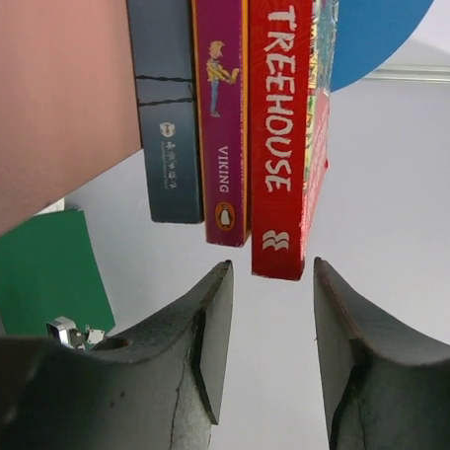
Prompt: If this image were rotated a full 360 degrees, on which side of the red book at (x=293, y=15) would the purple book at (x=218, y=0) be, left or right?
Response: left

Prompt: Scanning the image column by column from right to left, which do you reach first, the red book at (x=293, y=15) or the purple book at (x=218, y=0)?
Response: the red book

